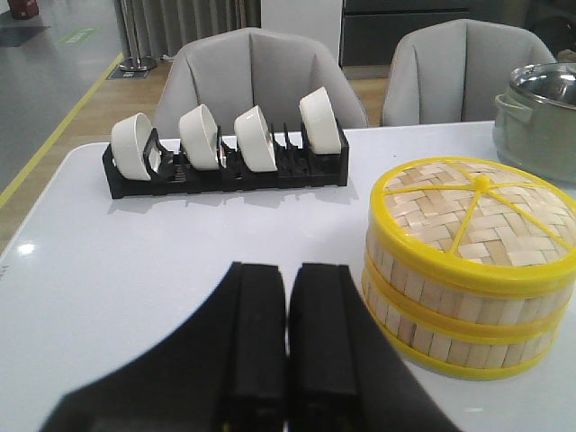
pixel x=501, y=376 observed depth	0.46 meters
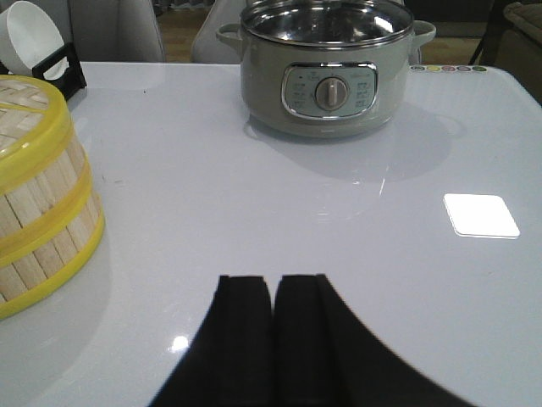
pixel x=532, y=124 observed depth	0.63 meters
